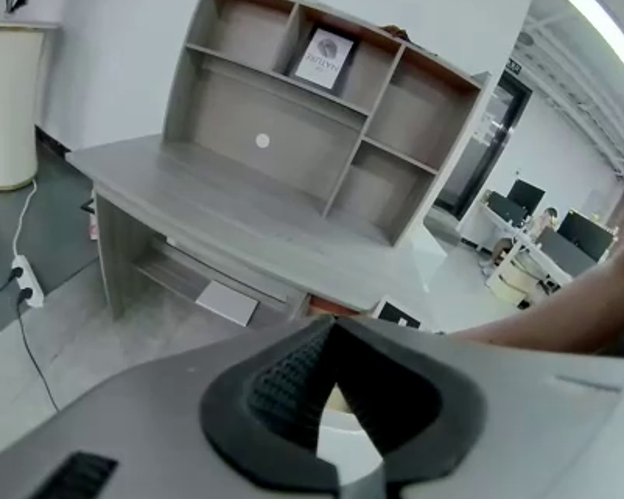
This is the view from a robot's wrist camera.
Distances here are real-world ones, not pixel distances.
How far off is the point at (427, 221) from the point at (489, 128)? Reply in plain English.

The distance of the point at (489, 128) from the point at (427, 221) is about 172.3 cm.

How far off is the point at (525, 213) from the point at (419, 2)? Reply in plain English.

The distance of the point at (419, 2) from the point at (525, 213) is about 283.1 cm.

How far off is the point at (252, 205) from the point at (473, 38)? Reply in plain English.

The distance of the point at (473, 38) from the point at (252, 205) is about 88.0 cm.

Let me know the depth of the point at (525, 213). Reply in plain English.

The distance between the lens and the point at (525, 213) is 216.7 cm.

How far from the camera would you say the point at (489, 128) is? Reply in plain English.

Measured from the camera, the point at (489, 128) is 261.2 cm away.

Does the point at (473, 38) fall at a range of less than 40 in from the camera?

Yes

